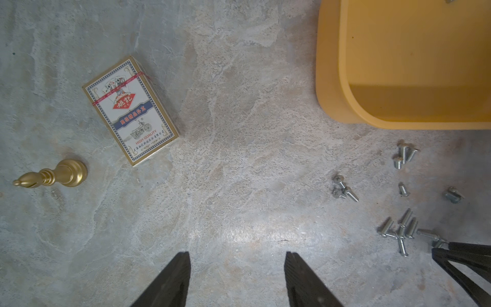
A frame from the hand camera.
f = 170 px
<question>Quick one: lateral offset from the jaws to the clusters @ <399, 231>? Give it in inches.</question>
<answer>Around 7.9 in right.</answer>
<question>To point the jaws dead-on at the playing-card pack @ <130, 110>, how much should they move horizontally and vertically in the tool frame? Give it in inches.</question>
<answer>Shift 4.3 in left and 2.0 in up.</answer>
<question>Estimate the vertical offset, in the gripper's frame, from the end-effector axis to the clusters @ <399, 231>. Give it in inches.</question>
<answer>You'd move 3.4 in down.</answer>
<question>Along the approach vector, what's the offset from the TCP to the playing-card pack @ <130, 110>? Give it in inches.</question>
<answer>4.4 in along the approach axis.</answer>
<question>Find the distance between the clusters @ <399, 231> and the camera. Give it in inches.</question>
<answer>Estimated at 8.5 in.</answer>
